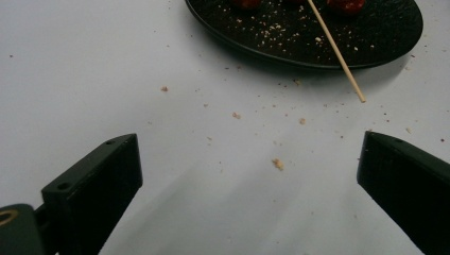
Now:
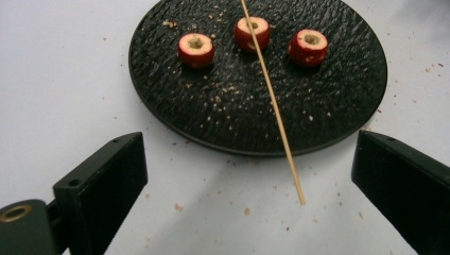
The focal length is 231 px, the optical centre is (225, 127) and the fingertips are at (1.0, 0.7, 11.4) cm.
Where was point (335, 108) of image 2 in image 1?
[377, 43]
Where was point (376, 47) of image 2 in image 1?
[408, 1]
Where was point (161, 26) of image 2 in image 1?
out of view
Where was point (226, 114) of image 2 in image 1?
[277, 42]
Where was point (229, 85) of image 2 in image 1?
[276, 24]
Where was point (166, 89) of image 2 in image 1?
[220, 20]
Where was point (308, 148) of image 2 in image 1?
[359, 65]
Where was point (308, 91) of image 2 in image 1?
[348, 33]
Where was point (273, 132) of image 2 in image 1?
[323, 56]
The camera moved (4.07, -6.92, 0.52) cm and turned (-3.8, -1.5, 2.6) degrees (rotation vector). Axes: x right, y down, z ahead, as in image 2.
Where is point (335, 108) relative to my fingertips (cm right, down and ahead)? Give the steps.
Match in image 1: (377, 43)
Lens distortion: small
With the camera's turn undone = (377, 43) rotated by (3.8, 1.5, -2.6) degrees = (386, 16)
Shift in y = 16 - 108 = -92 px
Pixels from centre = 16 - 127 = -111 px
Depth = (focal length · move down - pixels from centre · move ahead) / shift = (231 · (-6.92) - (-111) · 0.52) / (-92) = (-1598.52 - (-57.72)) / (-92) = -1540.8 / (-92) = 16.7 cm
Right of the camera = (x - centre x) · depth / focal length = (335 - 225) · 16.7 / 231 = 8.0 cm
Down from the camera = (y - centre y) · depth / focal length = (108 - 127) · 16.7 / 231 = -1.4 cm
From the fingertips = (right, down, depth) - fingertips = (8.0, -1.4, 16.7) - (1.0, 0.7, 11.4) = (7.0, -2.1, 5.3) cm
Is that point where the fingertips would close? no
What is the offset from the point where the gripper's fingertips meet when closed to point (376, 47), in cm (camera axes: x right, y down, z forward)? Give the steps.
Match in image 1: (408, 1)
Lens distortion: small
With the camera's turn undone = (408, 1) rotated by (3.8, 1.5, -2.6) degrees = (419, -32)
Shift in y = -32 - 47 = -79 px
Pixels from centre = -32 - 127 = -159 px
Depth = (focal length · move down - pixels from centre · move ahead) / shift = (231 · (-6.92) - (-159) · 0.52) / (-79) = (-1598.52 - (-82.68)) / (-79) = -1515.84 / (-79) = 19.2 cm
Right of the camera ≈ 12.7 cm
Down from the camera ≈ -6.8 cm
From the fingertips = (right, down, depth) - fingertips = (12.7, -6.8, 19.2) - (1.0, 0.7, 11.4) = (11.7, -7.5, 7.8) cm
Is that point where the fingertips would close? no
